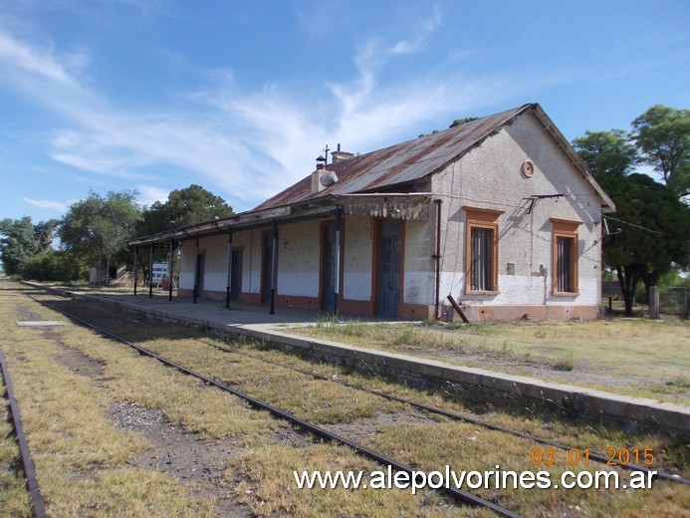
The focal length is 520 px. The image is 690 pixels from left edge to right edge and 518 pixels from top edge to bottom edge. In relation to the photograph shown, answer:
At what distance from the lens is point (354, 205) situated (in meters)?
12.8

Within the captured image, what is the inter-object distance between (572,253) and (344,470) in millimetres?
16106

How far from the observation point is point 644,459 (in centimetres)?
417

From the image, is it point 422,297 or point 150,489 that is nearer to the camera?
point 150,489

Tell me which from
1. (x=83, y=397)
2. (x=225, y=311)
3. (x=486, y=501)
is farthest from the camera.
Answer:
(x=225, y=311)

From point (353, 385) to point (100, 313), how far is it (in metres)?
15.3

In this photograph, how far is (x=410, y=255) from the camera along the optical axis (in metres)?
14.7

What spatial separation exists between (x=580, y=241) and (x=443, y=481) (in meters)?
16.4

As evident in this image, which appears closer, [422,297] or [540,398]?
[540,398]

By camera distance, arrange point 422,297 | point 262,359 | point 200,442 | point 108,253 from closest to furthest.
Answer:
point 200,442 → point 262,359 → point 422,297 → point 108,253

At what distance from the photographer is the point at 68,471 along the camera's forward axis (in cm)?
423

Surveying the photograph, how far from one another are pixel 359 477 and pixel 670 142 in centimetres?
2727

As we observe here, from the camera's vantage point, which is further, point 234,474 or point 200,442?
point 200,442

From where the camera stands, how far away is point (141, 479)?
13.3 feet

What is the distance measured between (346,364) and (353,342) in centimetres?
112

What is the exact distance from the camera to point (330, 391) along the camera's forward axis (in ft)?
22.0

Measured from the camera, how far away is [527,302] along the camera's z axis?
16547 millimetres

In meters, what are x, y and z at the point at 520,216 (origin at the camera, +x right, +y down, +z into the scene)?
(5.57, -1.34, 16.55)

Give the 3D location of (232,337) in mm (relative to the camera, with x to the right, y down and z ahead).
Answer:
(-2531, 1758, 11711)

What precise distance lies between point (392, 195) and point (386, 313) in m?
3.97

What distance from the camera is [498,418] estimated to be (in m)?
5.38

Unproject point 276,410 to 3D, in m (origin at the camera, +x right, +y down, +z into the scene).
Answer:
(-0.78, 1.73, 5.94)

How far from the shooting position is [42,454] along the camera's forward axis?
454cm
